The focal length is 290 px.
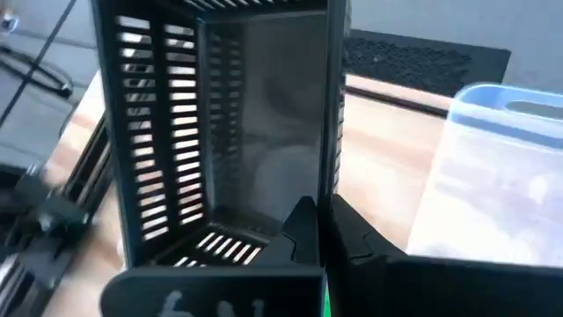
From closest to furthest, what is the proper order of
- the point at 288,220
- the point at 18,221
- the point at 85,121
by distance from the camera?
the point at 288,220 < the point at 18,221 < the point at 85,121

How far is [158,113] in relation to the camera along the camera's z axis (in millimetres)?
144

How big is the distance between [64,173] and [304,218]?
616mm

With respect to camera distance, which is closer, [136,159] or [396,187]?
[136,159]

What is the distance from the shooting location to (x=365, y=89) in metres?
0.344

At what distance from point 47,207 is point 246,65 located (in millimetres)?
471

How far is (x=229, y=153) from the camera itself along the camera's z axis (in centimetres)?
16.4

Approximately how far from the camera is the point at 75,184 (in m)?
0.490

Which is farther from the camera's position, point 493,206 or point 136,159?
point 493,206

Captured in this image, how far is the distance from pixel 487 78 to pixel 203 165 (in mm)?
651

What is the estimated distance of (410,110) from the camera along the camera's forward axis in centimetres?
31.7

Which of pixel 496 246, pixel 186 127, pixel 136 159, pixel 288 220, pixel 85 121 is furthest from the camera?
pixel 85 121

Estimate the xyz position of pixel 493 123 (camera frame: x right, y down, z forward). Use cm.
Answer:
(20.9, -3.6, 28.3)

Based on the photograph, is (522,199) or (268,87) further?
(522,199)

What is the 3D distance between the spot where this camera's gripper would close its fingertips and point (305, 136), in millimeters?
48

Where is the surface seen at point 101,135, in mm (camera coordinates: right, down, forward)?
(-335, -44, 512)

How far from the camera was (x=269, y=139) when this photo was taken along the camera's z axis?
0.503 ft

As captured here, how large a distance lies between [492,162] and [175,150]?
292 millimetres

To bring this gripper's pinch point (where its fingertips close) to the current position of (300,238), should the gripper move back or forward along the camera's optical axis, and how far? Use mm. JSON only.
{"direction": "back", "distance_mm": 38}

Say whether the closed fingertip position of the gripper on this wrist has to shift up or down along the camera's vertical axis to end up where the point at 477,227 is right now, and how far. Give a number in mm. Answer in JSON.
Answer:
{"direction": "down", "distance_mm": 47}

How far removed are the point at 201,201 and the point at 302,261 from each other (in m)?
0.123

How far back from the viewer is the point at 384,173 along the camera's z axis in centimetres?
31.0

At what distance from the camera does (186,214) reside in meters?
0.163

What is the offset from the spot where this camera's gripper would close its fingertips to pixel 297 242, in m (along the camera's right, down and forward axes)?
(-0.008, 0.002, -0.041)

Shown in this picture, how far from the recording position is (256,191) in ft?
0.528

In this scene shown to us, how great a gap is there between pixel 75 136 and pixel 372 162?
1.845 ft

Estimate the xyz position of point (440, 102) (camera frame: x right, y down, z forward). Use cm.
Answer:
(17.1, -6.3, 31.3)
